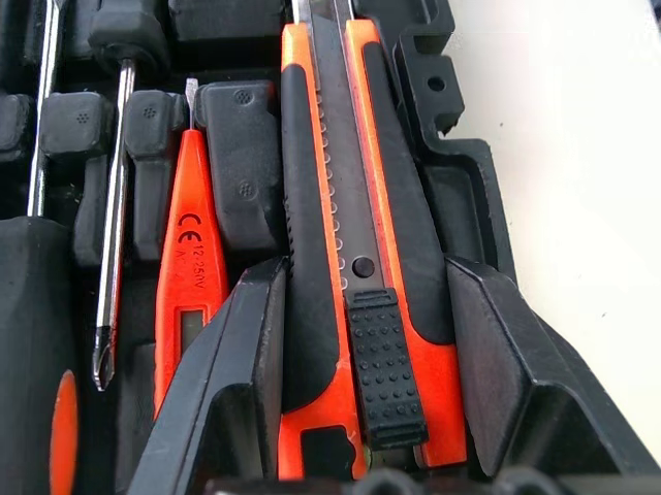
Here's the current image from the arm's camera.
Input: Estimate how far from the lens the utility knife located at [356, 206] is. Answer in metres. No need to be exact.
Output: Somewhere near 0.11 metres.
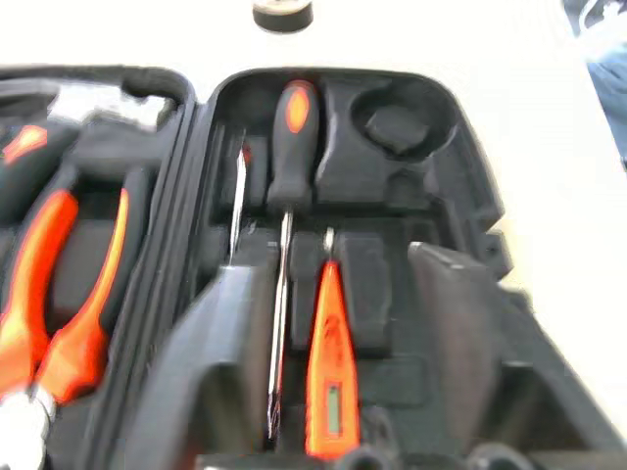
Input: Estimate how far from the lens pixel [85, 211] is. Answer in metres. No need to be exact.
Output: Somewhere near 0.18 metres.
